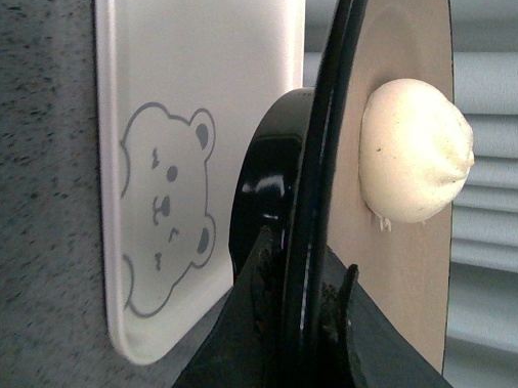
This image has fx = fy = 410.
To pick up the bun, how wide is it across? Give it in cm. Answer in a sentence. The width of the bun is 3.9 centimeters.
